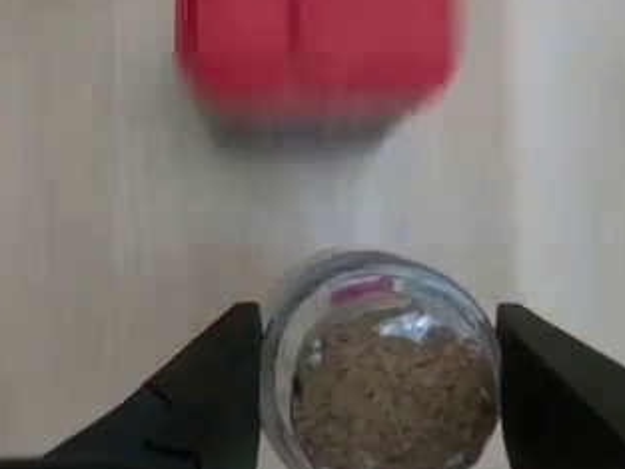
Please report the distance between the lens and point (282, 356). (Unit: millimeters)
It's about 96 millimeters away.
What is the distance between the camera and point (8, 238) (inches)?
Roughly 8.5 inches from the viewpoint.
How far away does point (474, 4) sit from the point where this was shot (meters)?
It's roughly 0.232 meters from the lens.
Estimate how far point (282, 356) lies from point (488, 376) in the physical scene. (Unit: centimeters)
The distance is about 3.0 centimeters.
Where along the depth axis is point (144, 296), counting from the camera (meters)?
0.220 meters, roughly.
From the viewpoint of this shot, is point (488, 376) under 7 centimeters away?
No.
